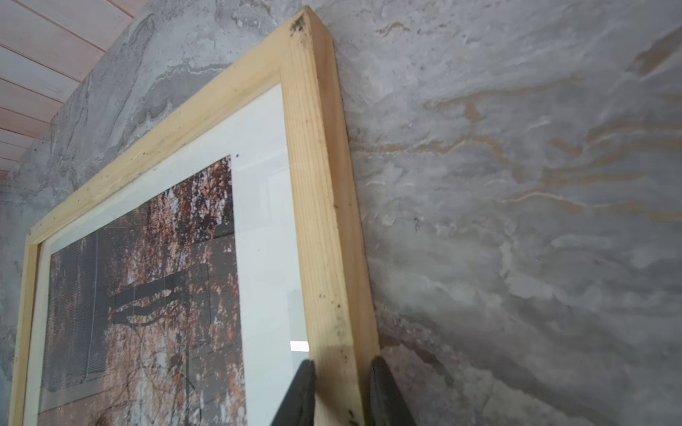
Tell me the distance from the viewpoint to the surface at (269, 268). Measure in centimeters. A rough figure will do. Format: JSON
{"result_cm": 13}
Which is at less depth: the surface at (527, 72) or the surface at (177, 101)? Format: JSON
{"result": "surface at (527, 72)"}
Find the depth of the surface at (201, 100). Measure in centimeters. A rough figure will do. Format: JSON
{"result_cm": 16}
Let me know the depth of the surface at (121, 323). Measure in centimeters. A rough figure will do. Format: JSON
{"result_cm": 19}
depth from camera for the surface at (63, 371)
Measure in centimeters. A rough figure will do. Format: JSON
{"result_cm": 23}
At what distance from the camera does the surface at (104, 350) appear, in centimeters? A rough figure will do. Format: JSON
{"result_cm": 20}
